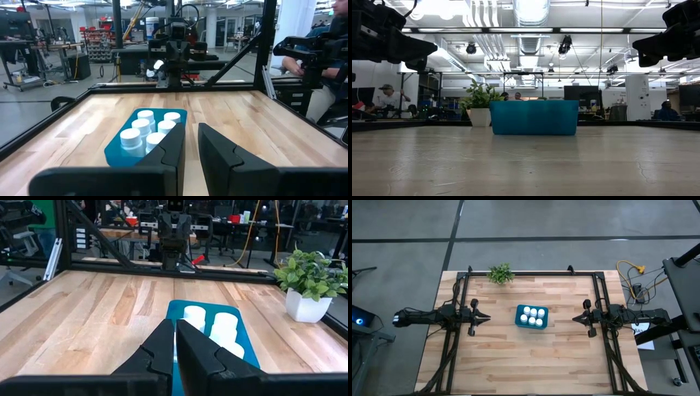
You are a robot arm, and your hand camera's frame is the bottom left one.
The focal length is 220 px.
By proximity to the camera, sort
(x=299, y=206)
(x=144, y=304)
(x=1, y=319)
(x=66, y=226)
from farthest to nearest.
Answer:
(x=299, y=206), (x=66, y=226), (x=144, y=304), (x=1, y=319)

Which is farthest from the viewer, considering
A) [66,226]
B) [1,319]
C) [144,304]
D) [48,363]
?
[66,226]

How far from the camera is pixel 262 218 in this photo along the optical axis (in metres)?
4.20

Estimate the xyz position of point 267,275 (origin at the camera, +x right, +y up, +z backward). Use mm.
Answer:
(335, 81, -822)

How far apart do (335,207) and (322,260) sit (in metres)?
4.52

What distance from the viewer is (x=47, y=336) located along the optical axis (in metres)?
0.39

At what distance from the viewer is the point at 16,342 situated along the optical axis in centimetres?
36.3

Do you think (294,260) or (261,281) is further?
(261,281)

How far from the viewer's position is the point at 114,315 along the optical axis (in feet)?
1.59

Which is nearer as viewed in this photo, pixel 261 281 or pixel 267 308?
pixel 267 308

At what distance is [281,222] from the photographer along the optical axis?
429.7cm

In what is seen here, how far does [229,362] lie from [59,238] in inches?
30.32

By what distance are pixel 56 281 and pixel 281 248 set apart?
4.72 metres

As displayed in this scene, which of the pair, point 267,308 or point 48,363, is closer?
point 48,363

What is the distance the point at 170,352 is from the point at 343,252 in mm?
4638

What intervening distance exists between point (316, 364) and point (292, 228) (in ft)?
15.19

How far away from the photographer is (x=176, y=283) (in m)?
0.71

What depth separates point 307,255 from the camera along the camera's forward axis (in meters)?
0.50

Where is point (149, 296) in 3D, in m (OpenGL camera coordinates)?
(-0.068, 0.006, -0.603)

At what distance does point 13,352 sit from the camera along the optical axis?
0.34 metres

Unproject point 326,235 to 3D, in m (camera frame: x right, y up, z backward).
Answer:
(2.690, 1.103, -4.077)

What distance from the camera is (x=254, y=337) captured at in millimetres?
460

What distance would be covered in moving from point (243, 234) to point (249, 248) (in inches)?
11.18
